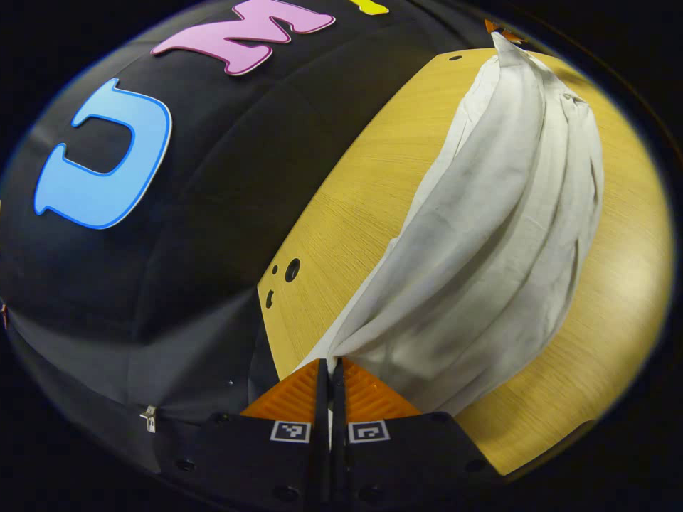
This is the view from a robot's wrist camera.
1. How far into the scene is pixel <408, 332>, counting from the camera? Give it in millimetres.
155 mm
2. What's the straight distance from pixel <465, 250> over to the light wooden table at <367, 213>? Give it in millimetres.
223 mm
3. Under 150 mm from the camera, the light wooden table at <367, 213>? True or false?
false
4. What is the true 3D distance from pixel <255, 185> to pixel <279, 350>? Give it in millimetres.
376 mm
5. Pixel <405, 180> is how far from the camera? Give it in millimetres.
320 mm
6. What's the camera depth reading for pixel <255, 185>? Give it in millimetres.
432 mm
